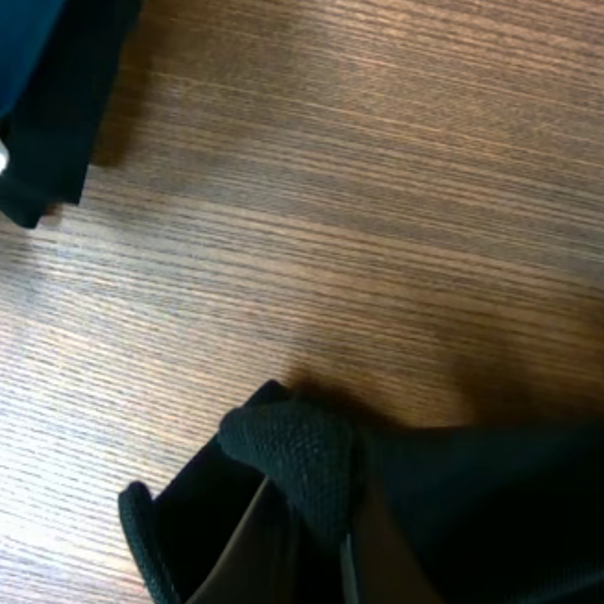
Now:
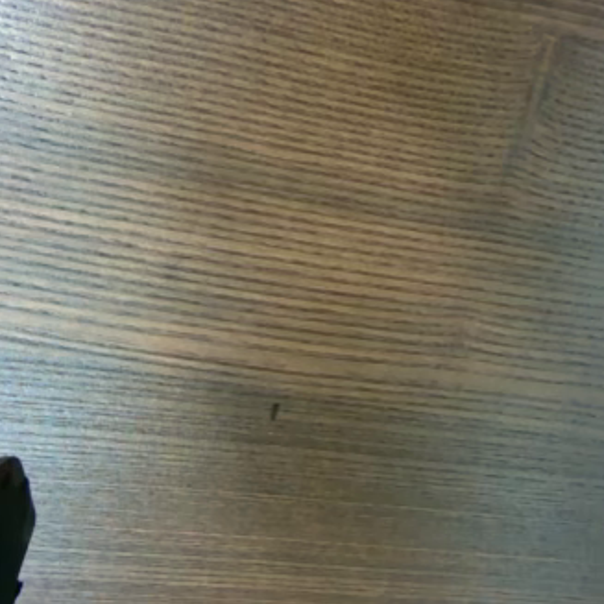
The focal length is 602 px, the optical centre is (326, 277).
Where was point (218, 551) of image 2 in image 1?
out of view
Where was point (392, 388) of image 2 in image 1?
out of view
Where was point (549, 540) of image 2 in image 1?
out of view
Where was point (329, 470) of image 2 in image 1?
out of view
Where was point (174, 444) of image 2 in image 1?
out of view
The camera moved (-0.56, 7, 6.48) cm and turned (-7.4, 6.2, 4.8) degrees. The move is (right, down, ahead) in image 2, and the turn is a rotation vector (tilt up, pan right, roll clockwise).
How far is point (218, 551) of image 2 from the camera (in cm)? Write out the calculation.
Match in image 1: out of view, so can't triangulate
Depth ≈ 17.5 cm
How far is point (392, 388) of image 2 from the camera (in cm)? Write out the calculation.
Match in image 1: out of view, so can't triangulate
Depth ≈ 16.3 cm
